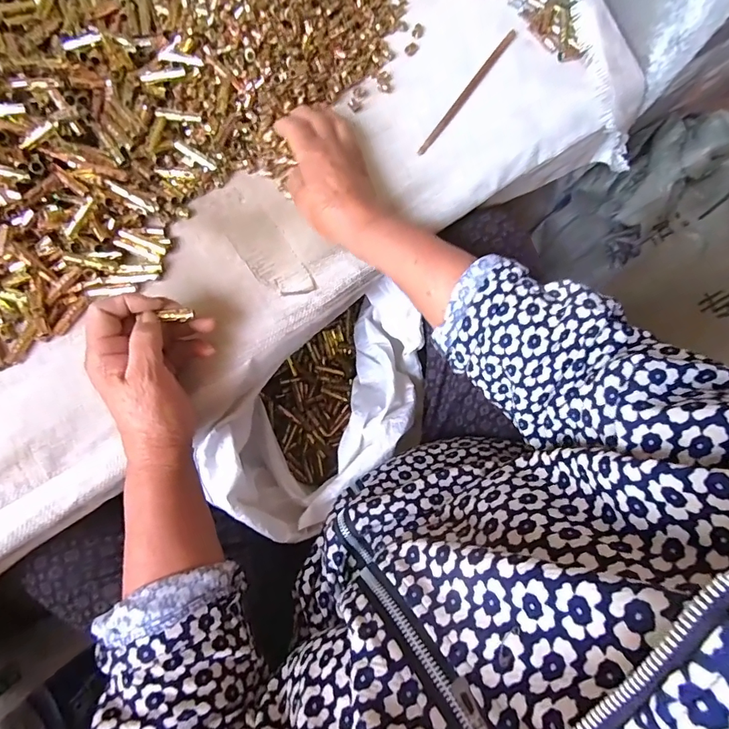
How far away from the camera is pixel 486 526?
0.27 metres

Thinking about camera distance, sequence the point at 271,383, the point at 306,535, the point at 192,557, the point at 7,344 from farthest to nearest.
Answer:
the point at 271,383, the point at 306,535, the point at 7,344, the point at 192,557

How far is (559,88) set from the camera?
44.4cm

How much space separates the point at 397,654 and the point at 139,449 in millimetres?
214

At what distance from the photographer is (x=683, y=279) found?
0.65m

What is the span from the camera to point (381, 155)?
43.5 centimetres

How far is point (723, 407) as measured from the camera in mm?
207

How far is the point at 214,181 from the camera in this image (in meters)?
0.41

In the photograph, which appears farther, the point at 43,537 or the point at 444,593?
the point at 43,537

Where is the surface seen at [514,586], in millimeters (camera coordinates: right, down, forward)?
(71, 106, 205)

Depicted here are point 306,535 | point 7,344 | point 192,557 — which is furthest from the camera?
point 306,535

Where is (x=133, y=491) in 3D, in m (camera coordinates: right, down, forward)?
(-0.165, 0.091, 0.307)

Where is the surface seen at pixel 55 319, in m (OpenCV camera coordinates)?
(-0.264, -0.039, 0.368)

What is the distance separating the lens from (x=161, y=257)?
38.6cm

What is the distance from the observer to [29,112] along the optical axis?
1.190ft

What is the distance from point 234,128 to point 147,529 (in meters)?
0.35

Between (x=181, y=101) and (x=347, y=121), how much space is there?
0.511 feet

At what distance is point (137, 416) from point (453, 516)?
0.23m

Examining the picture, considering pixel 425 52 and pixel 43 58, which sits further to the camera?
pixel 425 52

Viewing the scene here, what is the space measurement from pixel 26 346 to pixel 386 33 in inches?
17.89

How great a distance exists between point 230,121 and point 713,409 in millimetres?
432

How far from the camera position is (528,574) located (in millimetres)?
201

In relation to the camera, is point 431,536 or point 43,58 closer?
point 431,536
